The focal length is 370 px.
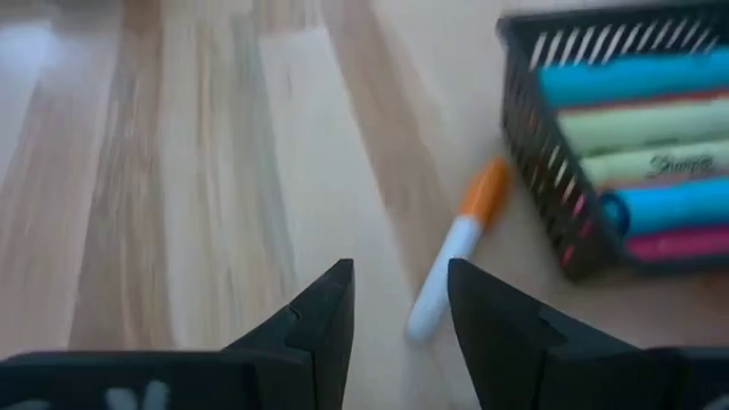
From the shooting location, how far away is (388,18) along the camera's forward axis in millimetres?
237

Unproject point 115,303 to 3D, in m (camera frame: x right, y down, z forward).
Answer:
(-0.098, 0.038, 0.145)

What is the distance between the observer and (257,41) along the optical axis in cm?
22.7

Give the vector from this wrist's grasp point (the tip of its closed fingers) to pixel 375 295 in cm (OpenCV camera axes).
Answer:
(-0.7, 1.6, 3.5)

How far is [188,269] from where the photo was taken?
151 millimetres

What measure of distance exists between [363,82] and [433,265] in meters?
0.114

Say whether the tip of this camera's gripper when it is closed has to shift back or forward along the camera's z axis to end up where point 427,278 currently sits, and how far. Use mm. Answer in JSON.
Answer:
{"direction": "forward", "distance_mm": 33}

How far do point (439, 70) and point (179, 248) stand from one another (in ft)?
0.536

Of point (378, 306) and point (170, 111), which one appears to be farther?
point (170, 111)

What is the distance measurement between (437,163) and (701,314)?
0.117 metres

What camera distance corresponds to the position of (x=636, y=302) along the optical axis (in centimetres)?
14.1

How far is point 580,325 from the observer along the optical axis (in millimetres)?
66

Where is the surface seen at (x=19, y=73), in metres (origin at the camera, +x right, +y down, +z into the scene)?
(-0.203, -0.078, 0.216)

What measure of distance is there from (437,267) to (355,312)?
36 mm

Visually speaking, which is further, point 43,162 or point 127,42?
point 127,42

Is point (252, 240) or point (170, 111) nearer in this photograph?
point (252, 240)

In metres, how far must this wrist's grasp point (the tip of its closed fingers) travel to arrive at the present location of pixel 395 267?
0.042

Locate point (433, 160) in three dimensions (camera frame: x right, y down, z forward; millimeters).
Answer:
(32, -22, 178)

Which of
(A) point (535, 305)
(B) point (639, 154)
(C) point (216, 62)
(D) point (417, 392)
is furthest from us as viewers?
(C) point (216, 62)

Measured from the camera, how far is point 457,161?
17.7cm

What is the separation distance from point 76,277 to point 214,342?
0.221 ft

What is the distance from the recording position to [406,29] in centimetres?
23.1

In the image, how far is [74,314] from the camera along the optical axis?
0.142m

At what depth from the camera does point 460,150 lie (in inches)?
7.10

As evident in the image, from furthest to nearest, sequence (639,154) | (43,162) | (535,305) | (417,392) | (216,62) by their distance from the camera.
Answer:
1. (216,62)
2. (43,162)
3. (639,154)
4. (417,392)
5. (535,305)

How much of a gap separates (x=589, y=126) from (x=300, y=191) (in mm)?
127

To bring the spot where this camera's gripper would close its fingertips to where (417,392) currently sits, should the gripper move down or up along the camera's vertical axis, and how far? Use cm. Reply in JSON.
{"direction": "down", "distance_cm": 4.5}
